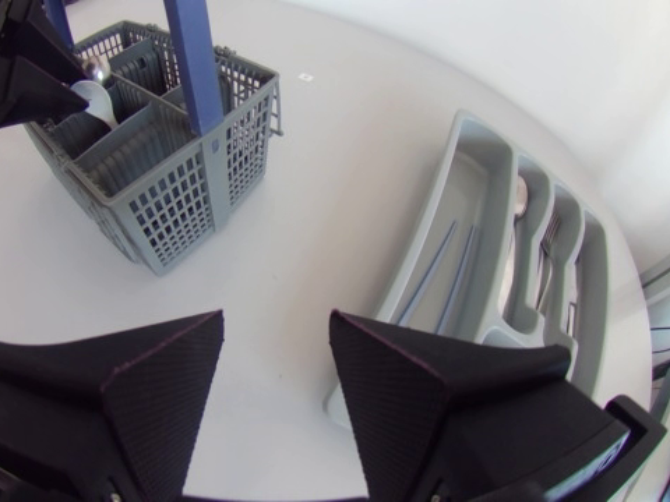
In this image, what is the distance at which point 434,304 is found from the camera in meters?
0.28

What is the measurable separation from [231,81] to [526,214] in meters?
0.36

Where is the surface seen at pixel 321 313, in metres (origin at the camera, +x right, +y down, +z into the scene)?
(-0.010, 0.050, 0.255)

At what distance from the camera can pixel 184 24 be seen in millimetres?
100

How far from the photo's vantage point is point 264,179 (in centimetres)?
29.9

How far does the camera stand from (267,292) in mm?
251

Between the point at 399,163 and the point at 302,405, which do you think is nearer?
the point at 302,405

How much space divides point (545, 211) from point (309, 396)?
0.33 m

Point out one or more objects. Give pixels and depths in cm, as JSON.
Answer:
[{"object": "pale grey organizer tray", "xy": [469, 147], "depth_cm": 36.6}]

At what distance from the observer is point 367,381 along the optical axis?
0.295ft

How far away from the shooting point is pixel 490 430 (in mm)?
46

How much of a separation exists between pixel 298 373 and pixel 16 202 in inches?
13.92

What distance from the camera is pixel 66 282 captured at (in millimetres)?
204

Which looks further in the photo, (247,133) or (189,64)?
(247,133)

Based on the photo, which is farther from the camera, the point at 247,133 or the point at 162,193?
the point at 247,133

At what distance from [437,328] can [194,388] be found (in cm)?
22.6

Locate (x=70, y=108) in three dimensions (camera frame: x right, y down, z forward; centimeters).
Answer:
(-16.2, -9.0, 13.2)

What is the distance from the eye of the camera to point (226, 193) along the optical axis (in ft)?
0.73
